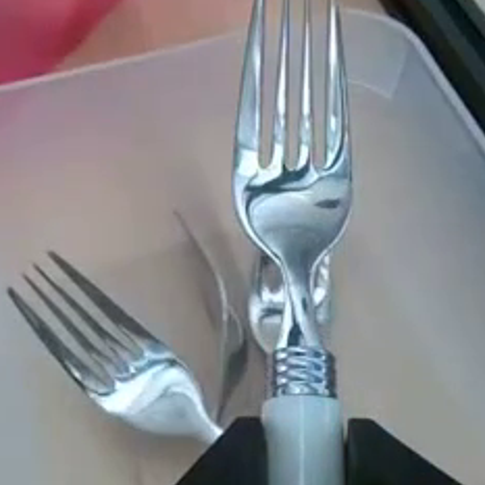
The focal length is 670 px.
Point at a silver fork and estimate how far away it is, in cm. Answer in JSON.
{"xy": [121, 365], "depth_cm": 15.5}
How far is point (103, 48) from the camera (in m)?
0.269
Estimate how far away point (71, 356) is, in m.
0.155
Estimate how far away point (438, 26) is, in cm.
24.8
